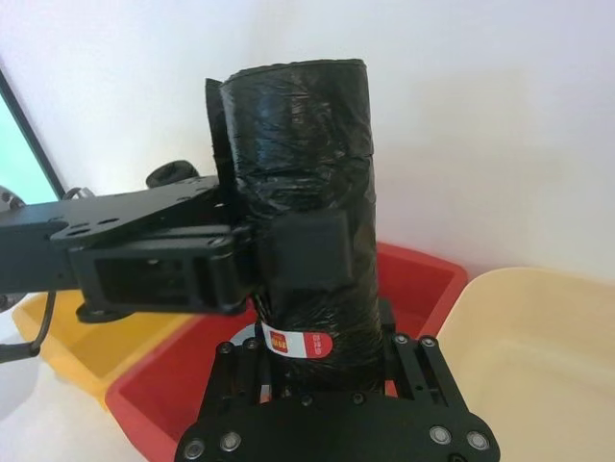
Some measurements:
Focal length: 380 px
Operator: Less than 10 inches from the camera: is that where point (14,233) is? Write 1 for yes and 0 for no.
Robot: 1
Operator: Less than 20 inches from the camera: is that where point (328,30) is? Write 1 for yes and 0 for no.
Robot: 1
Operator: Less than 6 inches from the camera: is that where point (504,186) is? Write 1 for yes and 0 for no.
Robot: 0
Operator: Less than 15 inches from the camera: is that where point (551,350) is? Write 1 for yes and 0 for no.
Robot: 1
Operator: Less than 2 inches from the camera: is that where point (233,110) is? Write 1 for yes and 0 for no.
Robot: 0
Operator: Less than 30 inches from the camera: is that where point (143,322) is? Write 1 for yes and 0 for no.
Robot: 1
